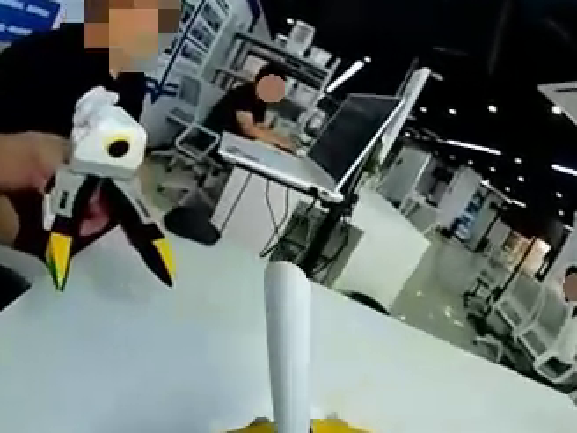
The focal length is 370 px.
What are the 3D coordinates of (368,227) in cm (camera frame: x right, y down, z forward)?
(44.4, 6.0, 202.4)

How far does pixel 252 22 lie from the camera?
503.6 cm

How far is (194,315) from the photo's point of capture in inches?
16.09

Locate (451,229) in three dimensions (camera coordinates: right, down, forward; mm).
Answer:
(2340, 152, 4974)

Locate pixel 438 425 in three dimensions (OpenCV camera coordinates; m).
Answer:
(0.201, 0.272, 0.404)

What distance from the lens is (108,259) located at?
1.400 feet

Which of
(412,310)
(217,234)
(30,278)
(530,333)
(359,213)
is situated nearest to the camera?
(30,278)

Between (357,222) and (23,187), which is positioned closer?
(23,187)

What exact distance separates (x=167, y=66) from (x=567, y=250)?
232.74 inches

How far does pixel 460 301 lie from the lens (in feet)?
14.290

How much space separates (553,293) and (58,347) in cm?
335.8

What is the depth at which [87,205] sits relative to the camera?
349mm

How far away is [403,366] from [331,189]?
370 millimetres

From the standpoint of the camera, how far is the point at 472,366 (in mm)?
640

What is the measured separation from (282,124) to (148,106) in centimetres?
207.3

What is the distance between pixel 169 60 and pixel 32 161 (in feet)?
10.930

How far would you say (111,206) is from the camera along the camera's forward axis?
0.366 metres

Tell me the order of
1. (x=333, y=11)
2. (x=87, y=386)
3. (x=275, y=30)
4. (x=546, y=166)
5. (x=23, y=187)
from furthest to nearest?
1. (x=275, y=30)
2. (x=546, y=166)
3. (x=333, y=11)
4. (x=23, y=187)
5. (x=87, y=386)

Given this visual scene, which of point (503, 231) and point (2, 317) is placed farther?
point (503, 231)

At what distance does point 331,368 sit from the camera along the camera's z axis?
433 mm

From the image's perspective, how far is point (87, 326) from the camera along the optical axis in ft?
0.995

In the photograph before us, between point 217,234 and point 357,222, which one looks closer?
point 217,234

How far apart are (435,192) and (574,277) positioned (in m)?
2.929
